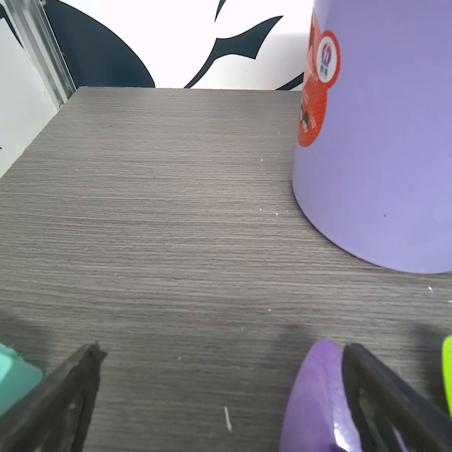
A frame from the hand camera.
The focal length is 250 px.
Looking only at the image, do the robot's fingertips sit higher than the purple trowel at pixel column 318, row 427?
Yes.
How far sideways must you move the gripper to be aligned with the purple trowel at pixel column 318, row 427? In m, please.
Best guess: 0.043 m right.
